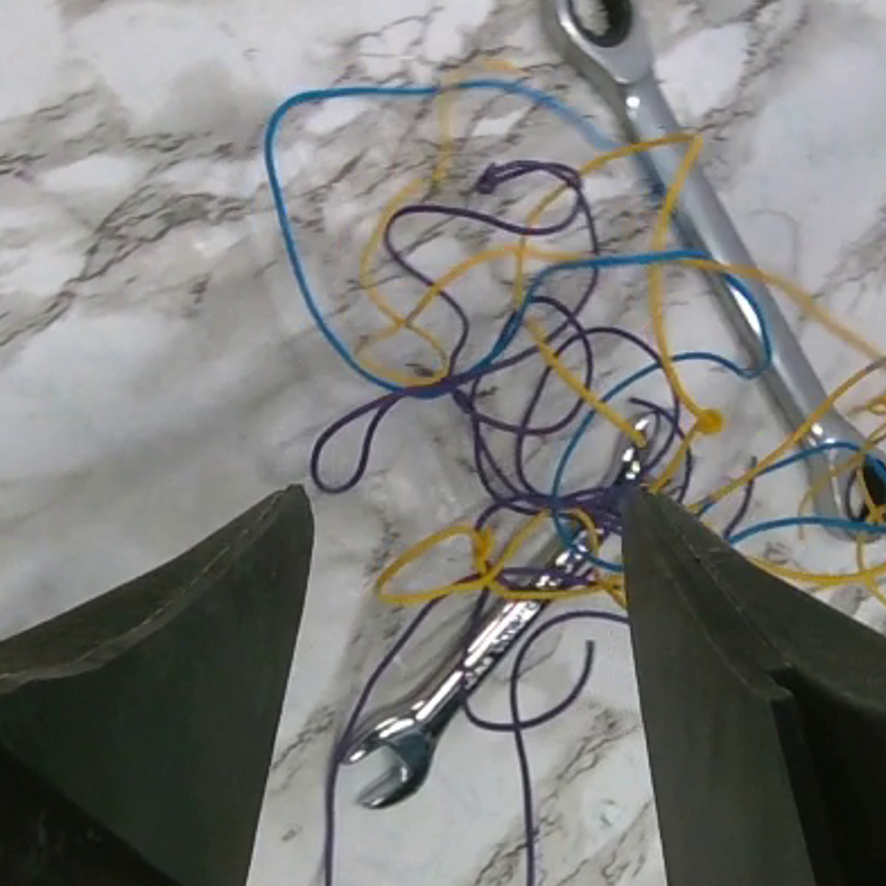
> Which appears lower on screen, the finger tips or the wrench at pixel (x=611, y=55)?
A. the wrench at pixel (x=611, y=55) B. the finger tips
B.
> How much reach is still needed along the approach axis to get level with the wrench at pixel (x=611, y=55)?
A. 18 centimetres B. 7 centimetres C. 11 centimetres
A.
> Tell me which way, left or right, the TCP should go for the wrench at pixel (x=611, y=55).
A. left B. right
B.
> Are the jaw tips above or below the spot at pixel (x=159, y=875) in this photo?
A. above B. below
A.
